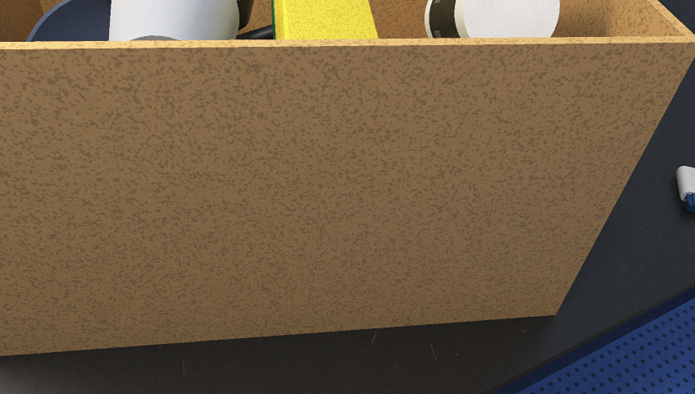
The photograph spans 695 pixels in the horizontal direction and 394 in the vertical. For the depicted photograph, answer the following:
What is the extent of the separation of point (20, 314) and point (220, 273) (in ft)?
0.40

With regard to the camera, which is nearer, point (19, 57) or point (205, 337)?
point (19, 57)

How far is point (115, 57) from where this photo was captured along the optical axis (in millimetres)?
239

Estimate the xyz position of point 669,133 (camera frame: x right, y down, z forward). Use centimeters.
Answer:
(32.6, -6.4, 59.2)

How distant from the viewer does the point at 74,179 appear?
0.922 feet

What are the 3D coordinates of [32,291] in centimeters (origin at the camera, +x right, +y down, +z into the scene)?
(-18.1, 5.4, 33.5)

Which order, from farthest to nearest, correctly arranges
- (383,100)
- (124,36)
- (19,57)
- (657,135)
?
(657,135), (124,36), (383,100), (19,57)

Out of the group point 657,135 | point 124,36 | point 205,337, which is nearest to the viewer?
point 124,36

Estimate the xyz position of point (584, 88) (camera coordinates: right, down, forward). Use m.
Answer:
(0.114, -0.052, 0.281)

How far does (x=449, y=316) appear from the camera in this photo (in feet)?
1.34

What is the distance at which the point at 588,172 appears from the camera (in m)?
0.32

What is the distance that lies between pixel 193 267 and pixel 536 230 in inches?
8.04

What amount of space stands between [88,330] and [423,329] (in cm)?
22.0

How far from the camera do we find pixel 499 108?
0.28m

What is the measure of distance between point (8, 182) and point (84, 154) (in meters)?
0.04

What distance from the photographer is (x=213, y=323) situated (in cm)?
37.9

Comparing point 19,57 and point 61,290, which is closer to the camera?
point 19,57

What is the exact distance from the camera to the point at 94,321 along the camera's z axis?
361mm

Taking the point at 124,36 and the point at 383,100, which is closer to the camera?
the point at 383,100

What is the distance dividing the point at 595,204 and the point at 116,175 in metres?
0.26

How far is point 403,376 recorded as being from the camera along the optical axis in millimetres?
382

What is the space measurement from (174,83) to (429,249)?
179mm

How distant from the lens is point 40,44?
235 mm
